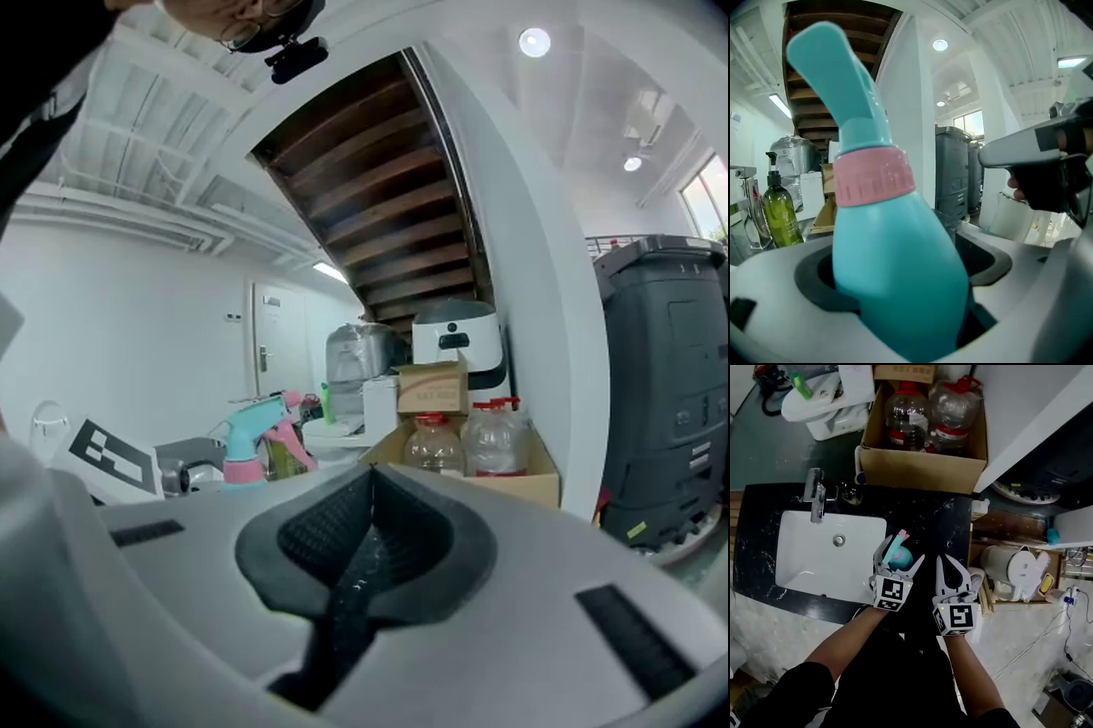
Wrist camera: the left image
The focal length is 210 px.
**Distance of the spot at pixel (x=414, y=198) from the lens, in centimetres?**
134.3

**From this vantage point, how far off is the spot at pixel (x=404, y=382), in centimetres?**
102.8

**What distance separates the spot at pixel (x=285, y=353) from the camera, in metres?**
2.935

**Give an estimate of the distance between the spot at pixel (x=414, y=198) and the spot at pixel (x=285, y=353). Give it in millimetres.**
2427

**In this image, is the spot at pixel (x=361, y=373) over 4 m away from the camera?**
No.

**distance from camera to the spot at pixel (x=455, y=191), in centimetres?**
118.3

